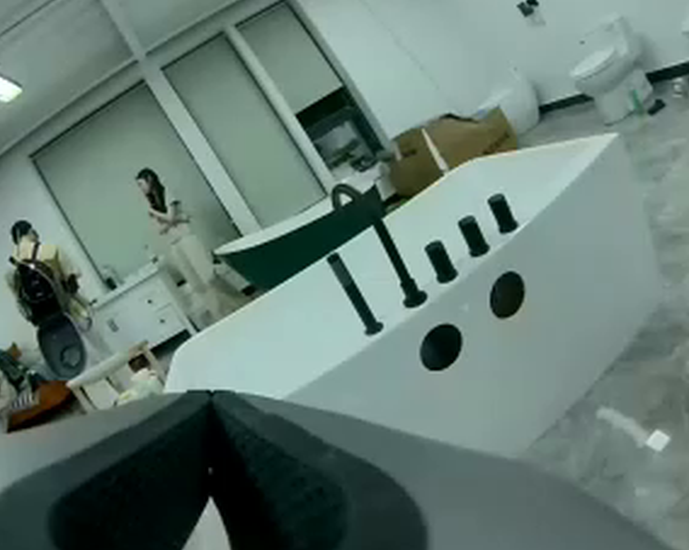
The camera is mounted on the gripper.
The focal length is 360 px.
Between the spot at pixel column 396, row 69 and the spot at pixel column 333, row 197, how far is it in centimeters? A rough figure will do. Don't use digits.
three hundred sixty-six centimetres

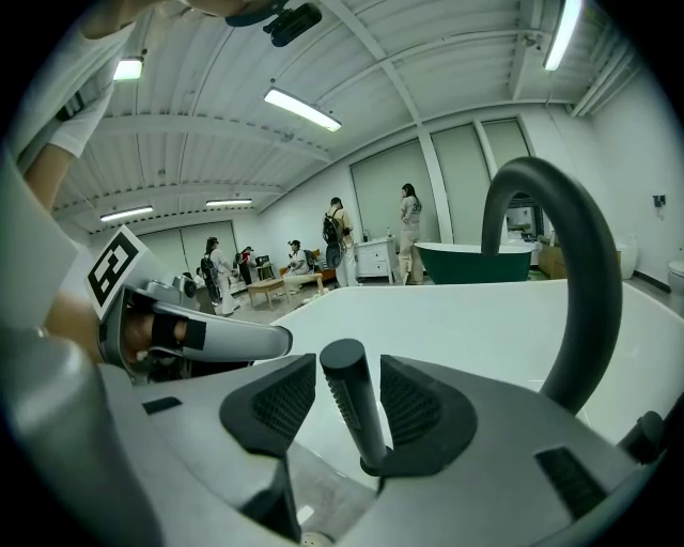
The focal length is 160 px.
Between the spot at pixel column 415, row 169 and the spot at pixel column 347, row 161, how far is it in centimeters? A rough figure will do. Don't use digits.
one hundred forty-eight centimetres

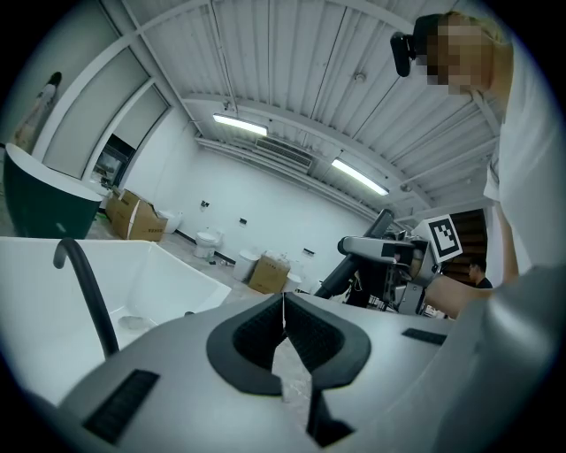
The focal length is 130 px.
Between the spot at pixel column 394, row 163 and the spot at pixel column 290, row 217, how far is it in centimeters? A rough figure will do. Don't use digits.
two hundred fifty centimetres

